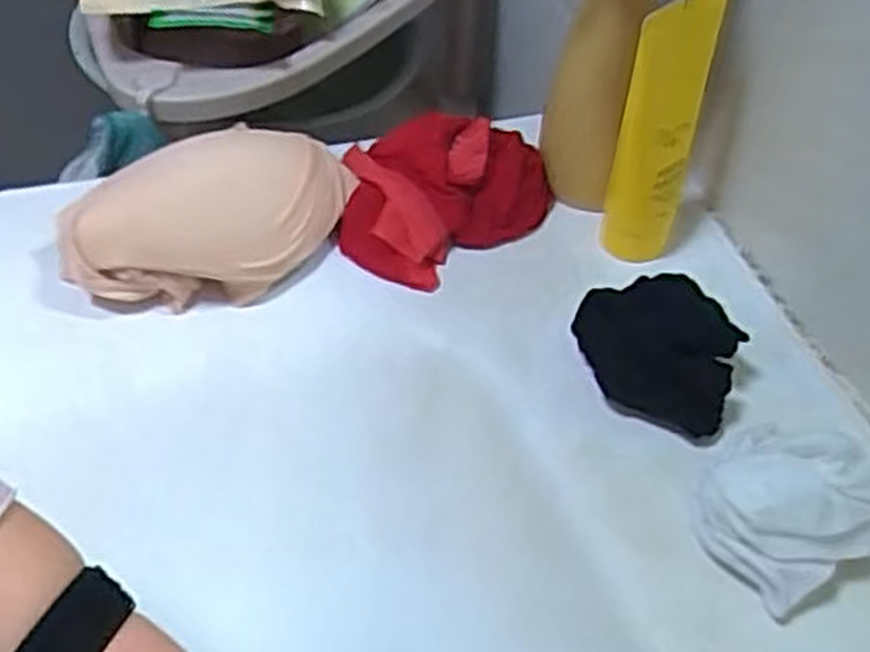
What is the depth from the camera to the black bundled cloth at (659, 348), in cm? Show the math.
Edge pixels: (574, 315), (733, 381)
Physical size parallel to the image plane ≈ 8.4 cm
Size in the image = √((733 − 574)² + (381 − 315)²) = 172 px
Focal length ≈ 940 px
Distance = focal length × physical size / size in the image = 940 × 8.4 / 172 = 45.9 cm
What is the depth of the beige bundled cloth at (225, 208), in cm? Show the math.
Edge pixels: (57, 221), (350, 196)
Physical size parallel to the image plane ≈ 16.5 cm
Size in the image = √((350 − 57)² + (221 − 196)²) = 294 px
Distance = focal length × physical size / size in the image = 940 × 16.5 / 294 = 52.8 cm
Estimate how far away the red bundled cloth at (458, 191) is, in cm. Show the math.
Edge pixels: (346, 201), (553, 201)
Physical size parallel to the image plane ≈ 11.9 cm
Size in the image = 553 − 346 = 207 px
Distance = focal length × physical size / size in the image = 940 × 11.9 / 207 = 54.0 cm
